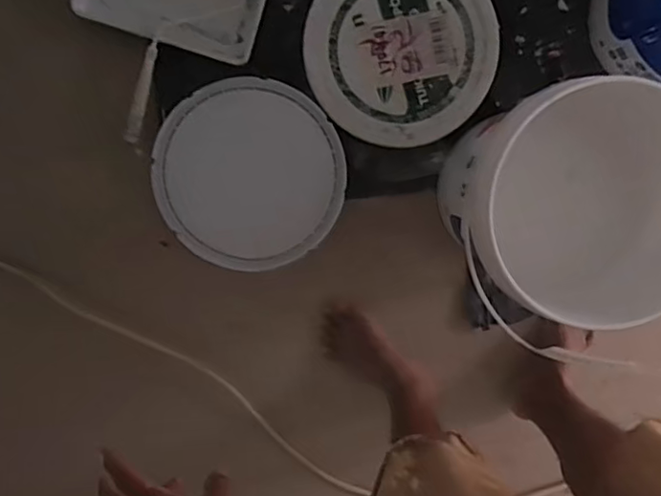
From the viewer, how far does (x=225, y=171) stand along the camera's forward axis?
96.7 cm

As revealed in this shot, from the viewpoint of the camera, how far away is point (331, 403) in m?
1.152

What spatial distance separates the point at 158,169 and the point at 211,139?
0.312ft

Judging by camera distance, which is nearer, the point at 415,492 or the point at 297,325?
the point at 415,492

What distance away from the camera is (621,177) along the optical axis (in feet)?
2.743

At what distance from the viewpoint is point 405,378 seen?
3.138 ft

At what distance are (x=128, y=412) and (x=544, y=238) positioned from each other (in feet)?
2.113

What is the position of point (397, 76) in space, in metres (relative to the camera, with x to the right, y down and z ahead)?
(0.105, -0.269, 0.949)

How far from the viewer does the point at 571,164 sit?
84.8 centimetres

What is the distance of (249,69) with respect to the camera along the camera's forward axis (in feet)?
3.073

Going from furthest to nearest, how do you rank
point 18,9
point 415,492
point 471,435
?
point 471,435 > point 18,9 > point 415,492

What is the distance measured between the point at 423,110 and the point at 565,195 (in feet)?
0.849

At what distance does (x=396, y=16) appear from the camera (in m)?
0.928

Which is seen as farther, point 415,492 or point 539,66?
point 539,66

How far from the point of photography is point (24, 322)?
817 mm

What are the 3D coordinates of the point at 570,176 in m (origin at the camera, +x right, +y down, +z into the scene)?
(0.339, -0.101, 0.849)

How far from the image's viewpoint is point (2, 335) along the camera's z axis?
0.752 metres

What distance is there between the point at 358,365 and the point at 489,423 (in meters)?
0.255

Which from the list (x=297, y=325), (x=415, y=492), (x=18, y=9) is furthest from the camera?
(x=297, y=325)

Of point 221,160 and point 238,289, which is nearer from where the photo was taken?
point 221,160

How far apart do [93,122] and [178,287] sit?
0.297 metres

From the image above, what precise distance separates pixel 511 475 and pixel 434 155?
0.536m

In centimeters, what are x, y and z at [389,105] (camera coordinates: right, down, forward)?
(9.4, -22.6, 96.0)
